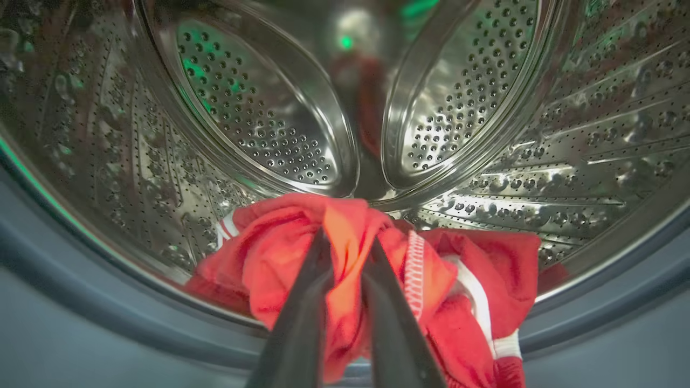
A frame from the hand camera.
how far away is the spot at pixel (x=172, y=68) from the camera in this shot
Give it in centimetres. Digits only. 28.6
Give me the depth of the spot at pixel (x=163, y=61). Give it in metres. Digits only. 0.278
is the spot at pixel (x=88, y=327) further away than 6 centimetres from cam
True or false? True
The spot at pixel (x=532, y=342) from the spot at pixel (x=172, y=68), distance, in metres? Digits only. 0.402
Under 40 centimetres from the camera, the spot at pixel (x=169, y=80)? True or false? True
